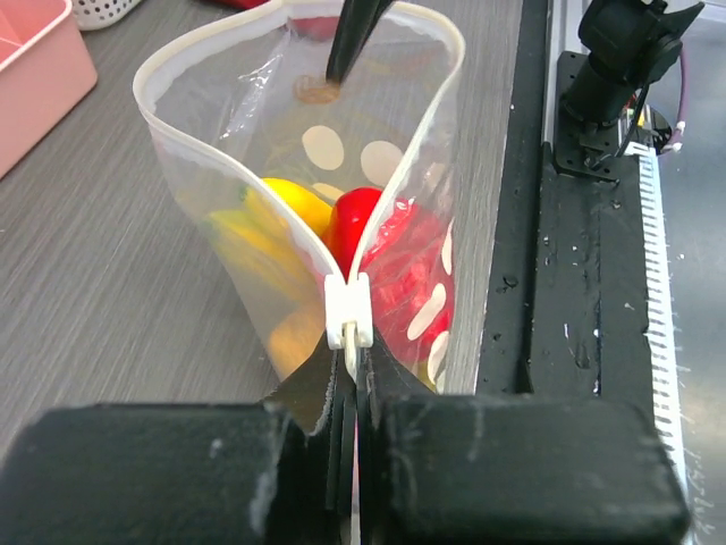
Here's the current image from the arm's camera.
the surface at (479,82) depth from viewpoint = 21.0 inches
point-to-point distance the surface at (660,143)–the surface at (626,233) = 5.9 inches
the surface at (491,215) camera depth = 17.4 inches
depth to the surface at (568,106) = 19.7 inches
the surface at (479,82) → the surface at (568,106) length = 4.2 inches
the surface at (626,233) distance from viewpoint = 17.4 inches
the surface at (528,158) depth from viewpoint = 19.6 inches
